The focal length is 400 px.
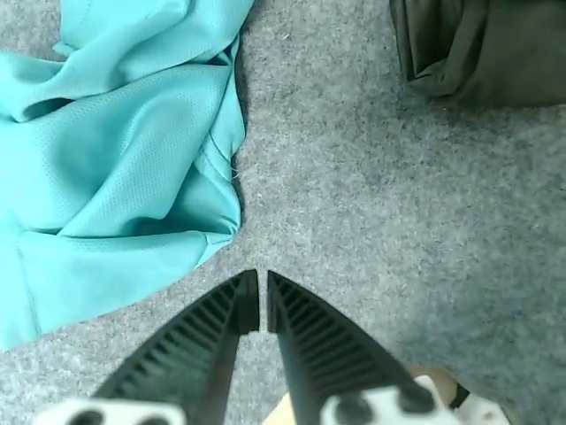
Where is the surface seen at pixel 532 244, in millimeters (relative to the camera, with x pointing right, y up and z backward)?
(116, -17, -182)

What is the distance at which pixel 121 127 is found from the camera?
151 mm

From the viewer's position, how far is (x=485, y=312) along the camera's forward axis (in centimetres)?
18.7

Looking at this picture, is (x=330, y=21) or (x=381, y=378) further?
(x=330, y=21)

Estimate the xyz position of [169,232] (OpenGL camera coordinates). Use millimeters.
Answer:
(-46, -11, -174)

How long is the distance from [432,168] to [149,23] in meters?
0.127

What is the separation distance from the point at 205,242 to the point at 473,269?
122 mm

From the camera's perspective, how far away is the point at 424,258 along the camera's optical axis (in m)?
0.184

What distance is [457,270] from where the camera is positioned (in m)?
0.184

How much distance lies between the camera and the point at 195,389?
0.081 metres

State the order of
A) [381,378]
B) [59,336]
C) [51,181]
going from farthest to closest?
[59,336] > [51,181] > [381,378]

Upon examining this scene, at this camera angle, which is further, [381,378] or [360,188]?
[360,188]

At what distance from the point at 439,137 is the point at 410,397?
0.128 m

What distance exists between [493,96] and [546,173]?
0.045m

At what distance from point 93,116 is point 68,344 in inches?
5.06

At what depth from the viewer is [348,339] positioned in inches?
3.81

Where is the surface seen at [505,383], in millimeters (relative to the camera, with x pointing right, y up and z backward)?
(111, -85, -194)

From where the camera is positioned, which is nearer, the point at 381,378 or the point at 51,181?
the point at 381,378

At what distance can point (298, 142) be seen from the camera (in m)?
0.178

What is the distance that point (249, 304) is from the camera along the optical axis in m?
0.123

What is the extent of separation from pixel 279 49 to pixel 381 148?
0.201ft

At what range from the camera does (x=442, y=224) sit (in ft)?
0.595

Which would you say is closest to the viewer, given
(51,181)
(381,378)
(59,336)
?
(381,378)
